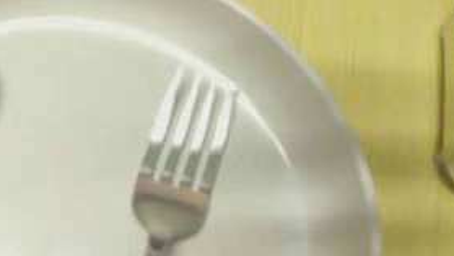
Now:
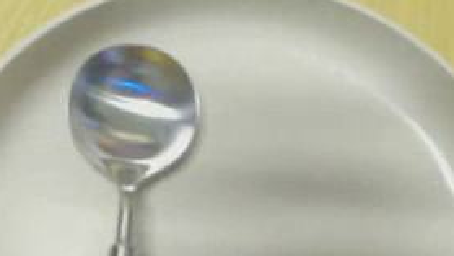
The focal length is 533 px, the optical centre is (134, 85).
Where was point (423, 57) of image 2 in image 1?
[242, 18]
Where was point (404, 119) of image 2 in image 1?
[226, 86]
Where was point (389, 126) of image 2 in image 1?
[208, 94]
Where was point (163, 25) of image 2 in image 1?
out of view
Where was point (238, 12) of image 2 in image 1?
out of view
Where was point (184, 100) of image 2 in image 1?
out of view
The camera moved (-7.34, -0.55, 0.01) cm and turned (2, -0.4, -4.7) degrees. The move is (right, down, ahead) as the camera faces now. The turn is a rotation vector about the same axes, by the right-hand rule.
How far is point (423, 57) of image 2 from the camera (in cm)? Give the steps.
In image 1: (242, 18)
Lens distortion: too large to triangulate
Depth ≈ 19.2 cm
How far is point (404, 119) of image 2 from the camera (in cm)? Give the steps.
In image 1: (226, 86)
Lens distortion: too large to triangulate
Depth ≈ 19.5 cm
